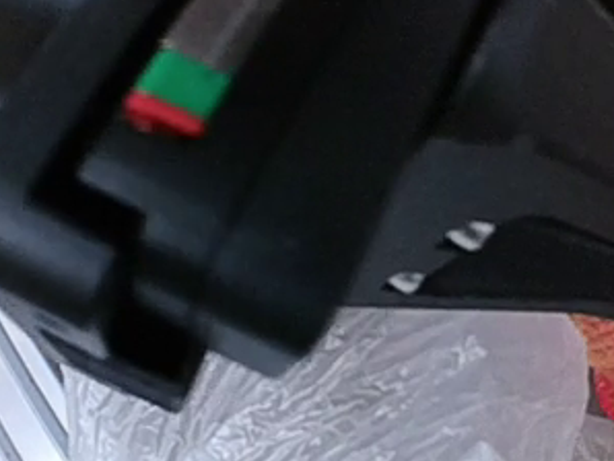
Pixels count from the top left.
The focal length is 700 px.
The camera's distance to the surface at (520, 297) comes out to 97 mm.
The camera sees the surface at (87, 27) at a depth of 46 mm.
Given the surface at (357, 215) and the surface at (547, 289), the farther one from the lens is the surface at (547, 289).
As far as I can tell, the surface at (520, 190) is 57 mm from the camera.
The camera's distance to the surface at (19, 254) comes out to 42 mm.
Measured point to point, the surface at (520, 297) and the surface at (19, 254) are 74 mm apart.
